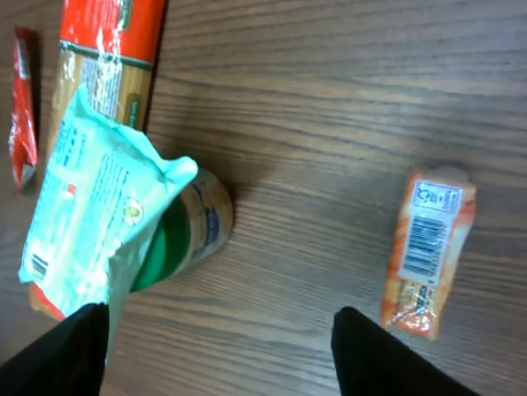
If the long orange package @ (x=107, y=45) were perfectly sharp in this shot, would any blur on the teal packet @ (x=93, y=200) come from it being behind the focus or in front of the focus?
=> In front of the focus.
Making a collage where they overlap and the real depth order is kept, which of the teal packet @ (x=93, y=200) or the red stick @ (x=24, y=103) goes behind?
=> The red stick.
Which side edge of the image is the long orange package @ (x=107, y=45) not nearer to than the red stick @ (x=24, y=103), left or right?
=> Left.
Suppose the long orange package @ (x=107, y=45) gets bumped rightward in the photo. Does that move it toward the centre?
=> Yes.
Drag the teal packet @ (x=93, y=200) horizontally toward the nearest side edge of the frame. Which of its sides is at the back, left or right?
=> Right.
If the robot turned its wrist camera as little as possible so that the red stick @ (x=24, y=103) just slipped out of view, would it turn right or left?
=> Right.
